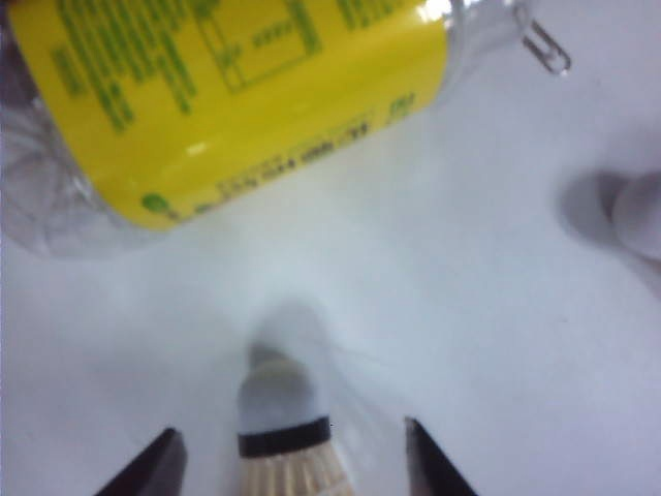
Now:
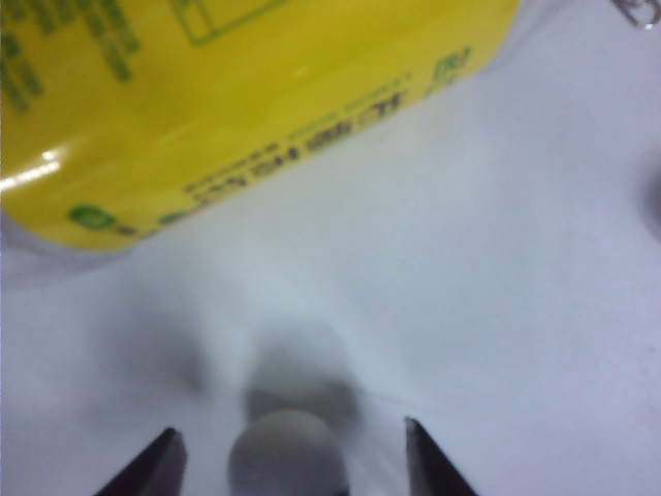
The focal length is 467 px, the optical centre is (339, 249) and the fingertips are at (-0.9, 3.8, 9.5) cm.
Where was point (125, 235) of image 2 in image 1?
[172, 218]
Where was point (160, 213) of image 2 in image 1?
[197, 203]
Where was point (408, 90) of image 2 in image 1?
[372, 121]
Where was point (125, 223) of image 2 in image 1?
[174, 210]
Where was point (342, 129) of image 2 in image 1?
[326, 147]
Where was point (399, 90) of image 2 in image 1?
[365, 121]
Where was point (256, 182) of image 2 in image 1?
[264, 184]
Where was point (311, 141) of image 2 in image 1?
[304, 155]
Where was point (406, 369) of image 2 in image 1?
[376, 333]
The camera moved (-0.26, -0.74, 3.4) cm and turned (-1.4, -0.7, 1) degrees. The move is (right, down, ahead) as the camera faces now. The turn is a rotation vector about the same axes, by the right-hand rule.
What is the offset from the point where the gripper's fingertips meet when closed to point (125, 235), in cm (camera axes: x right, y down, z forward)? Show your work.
Same point in image 1: (172, 218)
Lens distortion: small
With the camera's turn undone = (172, 218) rotated by (1.4, 0.7, -1) degrees = (177, 210)
Parallax in x = 177 − 125 = 52 px
Pixels from centre = 177 − 339 = -162 px
Depth = (focal length × move right − pixels from centre × move ahead) / parallax = (467 × (-0.26) − (-162) × 3.4) / 52 = (-121.42 − (-550.8)) / 52 = 429.38 / 52 = 8.3 cm
Right of the camera = (x − centre x) × depth / focal length = (125 − 339) × 8.3 / 467 = -3.8 cm
Down from the camera = (y − centre y) × depth / focal length = (235 − 249) × 8.3 / 467 = -0.2 cm
Offset = (right, down, depth) − fingertips = (-3.8, -0.2, 8.3) − (-0.9, 3.8, 9.5) = (-2.9, -4.0, -1.2) cm
Would closing now pinch that exact spot? no
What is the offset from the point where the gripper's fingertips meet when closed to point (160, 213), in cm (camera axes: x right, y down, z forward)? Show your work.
Same point in image 1: (197, 203)
Lens distortion: small
With the camera's turn undone = (197, 203) rotated by (1.4, 0.7, -1) degrees = (202, 194)
Parallax in x = 202 − 160 = 42 px
Pixels from centre = 202 − 339 = -137 px
Depth = (focal length × move right − pixels from centre × move ahead) / parallax = (467 × (-0.26) − (-137) × 3.4) / 42 = (-121.42 − (-465.8)) / 42 = 344.38 / 42 = 8.2 cm
Right of the camera = (x − centre x) × depth / focal length = (160 − 339) × 8.2 / 467 = -3.1 cm
Down from the camera = (y − centre y) × depth / focal length = (213 − 249) × 8.2 / 467 = -0.6 cm
Offset = (right, down, depth) − fingertips = (-3.1, -0.6, 8.2) − (-0.9, 3.8, 9.5) = (-2.2, -4.4, -1.3) cm
Would closing now pinch that exact spot? no
